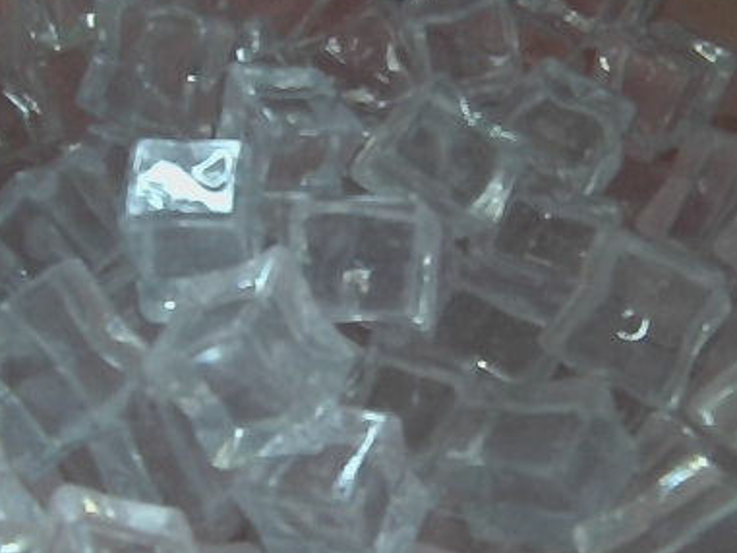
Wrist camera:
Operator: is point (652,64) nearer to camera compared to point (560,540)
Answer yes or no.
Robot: No.
